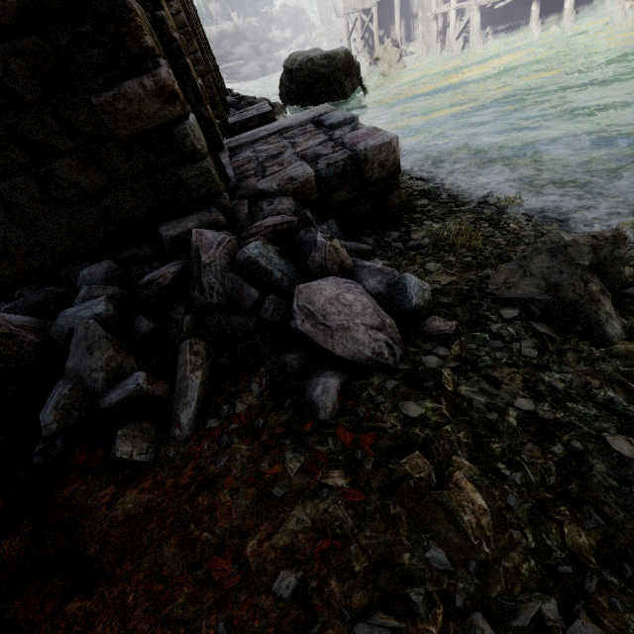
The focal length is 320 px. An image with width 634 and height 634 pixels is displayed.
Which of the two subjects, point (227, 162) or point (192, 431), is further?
point (227, 162)

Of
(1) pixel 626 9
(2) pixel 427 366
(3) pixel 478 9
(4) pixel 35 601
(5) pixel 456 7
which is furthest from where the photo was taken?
(5) pixel 456 7

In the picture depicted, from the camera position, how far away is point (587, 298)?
8.32 ft

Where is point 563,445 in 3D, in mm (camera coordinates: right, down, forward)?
(1423, 742, 1833)

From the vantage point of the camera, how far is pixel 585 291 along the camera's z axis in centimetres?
255

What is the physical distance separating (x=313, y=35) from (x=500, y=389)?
98175 millimetres

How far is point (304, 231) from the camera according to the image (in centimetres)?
339

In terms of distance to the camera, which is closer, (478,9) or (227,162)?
(227,162)

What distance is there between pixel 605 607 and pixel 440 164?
788 centimetres

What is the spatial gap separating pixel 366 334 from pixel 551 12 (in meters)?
28.3

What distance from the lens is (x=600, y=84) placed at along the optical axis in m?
10.5

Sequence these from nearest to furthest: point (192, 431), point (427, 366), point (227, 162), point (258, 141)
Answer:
1. point (192, 431)
2. point (427, 366)
3. point (227, 162)
4. point (258, 141)

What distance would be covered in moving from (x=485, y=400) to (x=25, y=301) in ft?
12.4

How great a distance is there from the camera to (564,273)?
9.26ft

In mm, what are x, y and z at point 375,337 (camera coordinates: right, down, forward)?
(445, 153, 2395)

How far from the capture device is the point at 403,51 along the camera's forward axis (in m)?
30.9

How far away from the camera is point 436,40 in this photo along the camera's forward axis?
83.1 ft

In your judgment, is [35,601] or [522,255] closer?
[35,601]

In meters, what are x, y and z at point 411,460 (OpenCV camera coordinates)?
(0.55, 0.83, 1.83)

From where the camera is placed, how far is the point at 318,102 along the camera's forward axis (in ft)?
79.7

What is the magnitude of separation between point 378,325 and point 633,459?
161 cm

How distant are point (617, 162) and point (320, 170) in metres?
5.86

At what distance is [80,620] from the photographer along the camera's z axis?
1352mm
